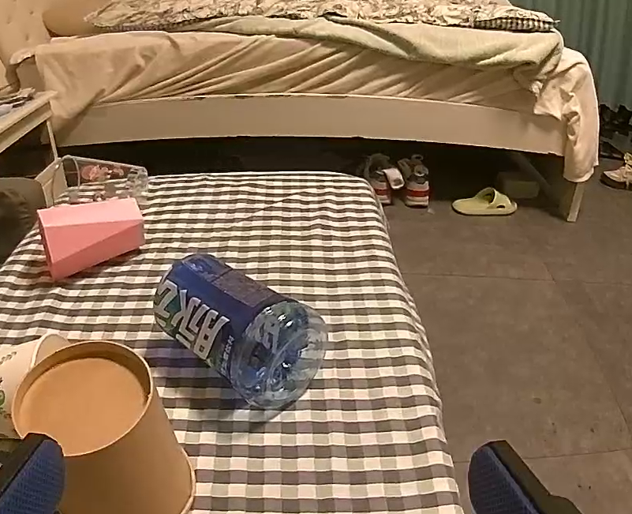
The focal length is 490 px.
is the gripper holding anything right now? No, there's nothing between the gripper's fingers.
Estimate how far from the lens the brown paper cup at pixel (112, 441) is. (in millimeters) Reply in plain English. Measured from the camera, the brown paper cup at pixel (112, 441) is 186 millimetres away.
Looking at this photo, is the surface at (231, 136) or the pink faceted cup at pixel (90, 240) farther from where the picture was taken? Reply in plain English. In this photo, of the surface at (231, 136) and the pink faceted cup at pixel (90, 240), the more distant one is the surface at (231, 136).
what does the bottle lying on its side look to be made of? It looks like clear plastic.
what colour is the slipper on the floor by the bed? The slipper is light green.
